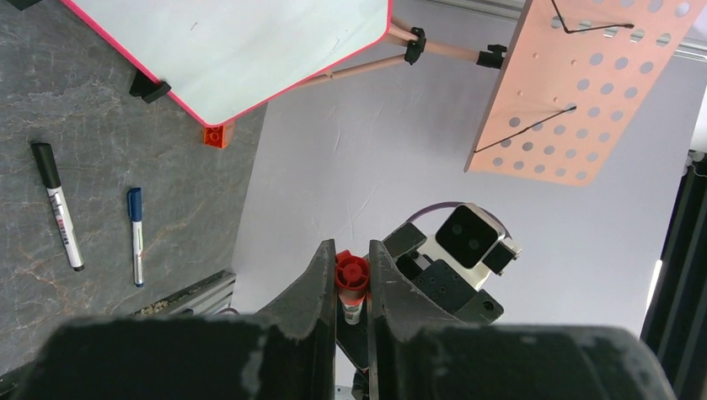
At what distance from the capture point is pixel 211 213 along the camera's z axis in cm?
66.2

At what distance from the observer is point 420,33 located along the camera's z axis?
640 millimetres

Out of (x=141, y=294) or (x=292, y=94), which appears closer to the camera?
(x=141, y=294)

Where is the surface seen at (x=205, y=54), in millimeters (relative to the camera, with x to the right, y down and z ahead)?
(-159, -156, 392)

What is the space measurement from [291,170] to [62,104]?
53.6 cm

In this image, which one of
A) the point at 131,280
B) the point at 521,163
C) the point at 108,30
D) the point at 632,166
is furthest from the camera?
the point at 632,166

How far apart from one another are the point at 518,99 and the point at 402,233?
0.472 meters

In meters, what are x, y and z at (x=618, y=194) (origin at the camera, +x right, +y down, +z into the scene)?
(0.587, -0.011, 0.791)

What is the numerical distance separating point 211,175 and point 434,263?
1.540 ft

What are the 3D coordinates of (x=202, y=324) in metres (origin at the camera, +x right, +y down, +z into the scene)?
(-0.016, 0.013, 0.038)

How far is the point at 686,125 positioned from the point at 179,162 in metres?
1.007

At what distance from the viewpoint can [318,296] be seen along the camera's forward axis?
9.5 cm

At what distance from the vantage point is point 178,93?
0.425 m

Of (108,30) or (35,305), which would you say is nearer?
(108,30)

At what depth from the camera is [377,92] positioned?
819mm

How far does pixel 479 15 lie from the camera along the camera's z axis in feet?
2.637

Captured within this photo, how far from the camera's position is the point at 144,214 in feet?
1.541

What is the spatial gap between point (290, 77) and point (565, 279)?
0.730 meters

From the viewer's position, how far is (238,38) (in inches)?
15.65

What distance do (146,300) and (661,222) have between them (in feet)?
3.329

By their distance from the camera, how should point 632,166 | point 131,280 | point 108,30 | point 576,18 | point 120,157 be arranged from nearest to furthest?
point 108,30 → point 120,157 → point 131,280 → point 576,18 → point 632,166

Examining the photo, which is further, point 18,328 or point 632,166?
point 632,166

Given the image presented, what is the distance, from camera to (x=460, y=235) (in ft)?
0.987
